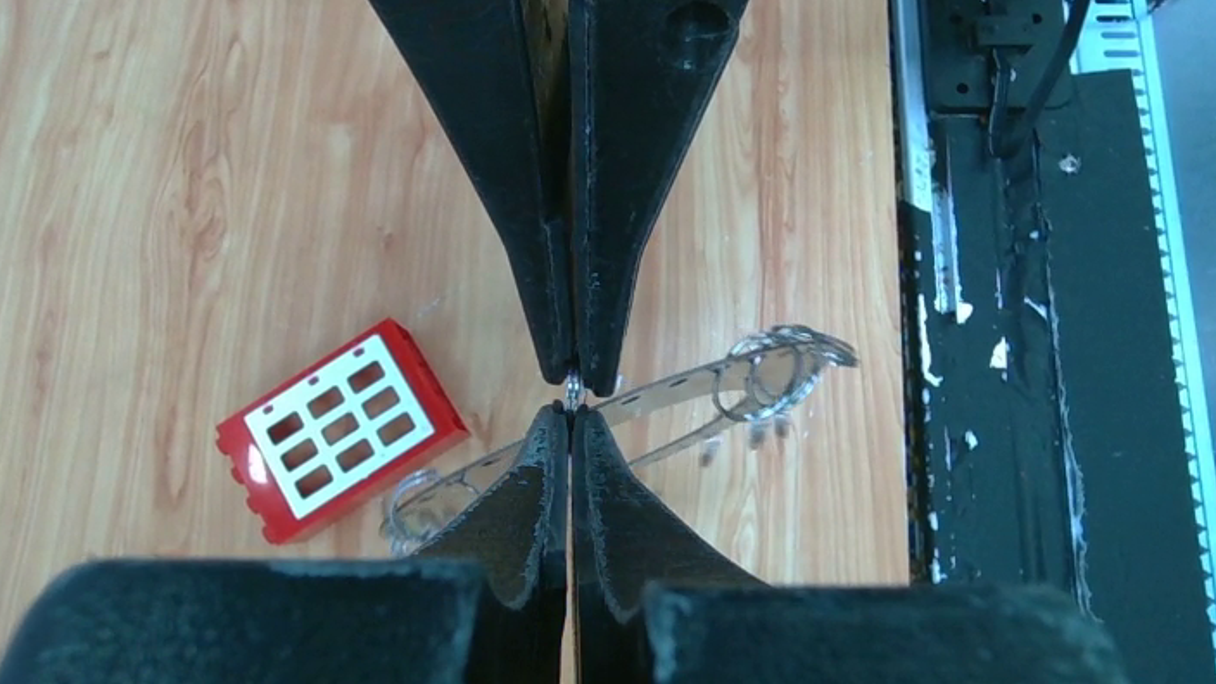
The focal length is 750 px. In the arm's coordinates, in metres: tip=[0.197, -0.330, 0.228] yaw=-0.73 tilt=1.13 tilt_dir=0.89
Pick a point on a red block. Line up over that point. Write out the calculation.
Red block: at (358, 418)
Going straight down, the gripper lands at: (618, 477)
Gap right in the image: about -0.116 m
Gap up in the image: about 0.023 m
Image right, in the arm's axes = (cos(yaw), sin(yaw)) = (cos(-0.73), sin(-0.73)) = (0.745, -0.667)
Image up, in the arm's axes = (-sin(yaw), cos(yaw)) = (0.667, 0.745)
Move = gap right * image right + gap up * image up = -0.116 * (0.745, -0.667) + 0.023 * (0.667, 0.745) = (-0.071, 0.095) m
New position = tip + move = (0.197, -0.330) + (-0.071, 0.095) = (0.126, -0.235) m
Length of the move = sqrt((-0.071)^2 + 0.095^2) = 0.119 m
Already lined up (within 0.02 m)? 0.119 >= 0.02, so no
